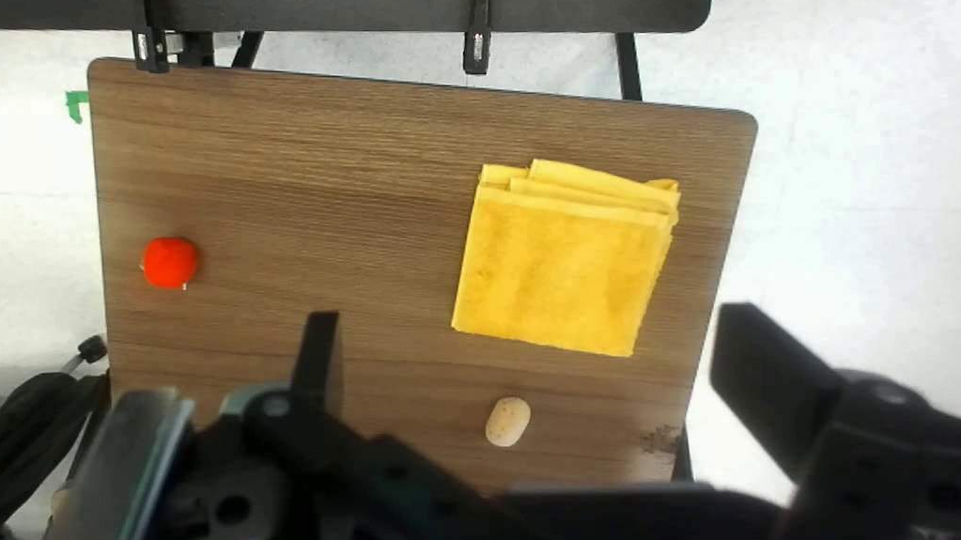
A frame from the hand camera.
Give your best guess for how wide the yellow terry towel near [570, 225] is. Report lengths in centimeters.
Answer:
About 18.8 centimeters.
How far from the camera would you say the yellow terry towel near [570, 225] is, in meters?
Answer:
About 0.665 meters.
